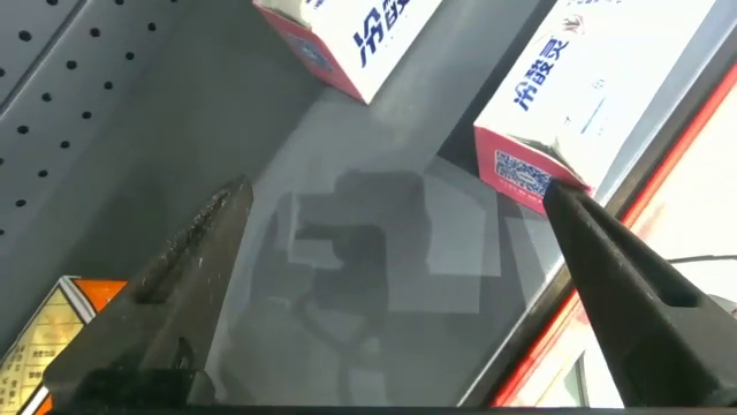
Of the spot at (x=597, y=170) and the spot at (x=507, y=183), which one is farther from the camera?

That would be the spot at (x=507, y=183).

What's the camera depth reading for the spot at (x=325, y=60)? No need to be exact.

Maybe 0.17 m.

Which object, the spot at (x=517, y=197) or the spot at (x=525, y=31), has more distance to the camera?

Farther: the spot at (x=525, y=31)

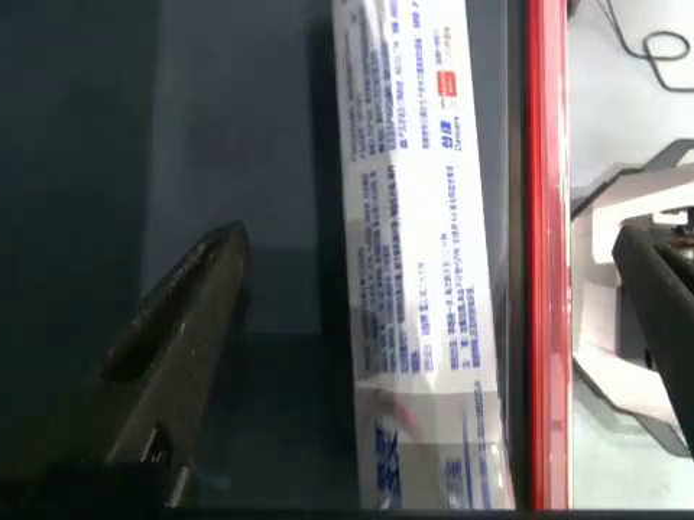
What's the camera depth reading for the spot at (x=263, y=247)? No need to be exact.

Maybe 0.18 m.

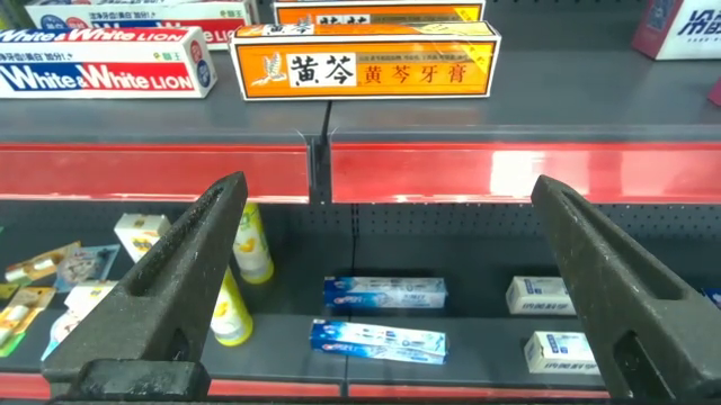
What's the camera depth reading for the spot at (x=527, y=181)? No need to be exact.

Maybe 0.25 m.

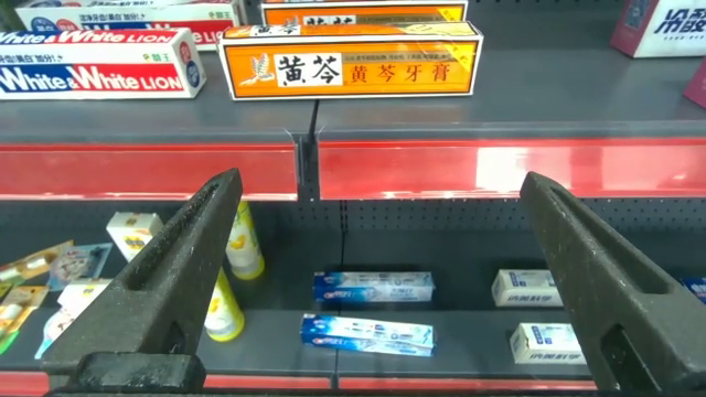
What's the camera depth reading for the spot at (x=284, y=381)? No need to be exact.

Maybe 0.53 m.

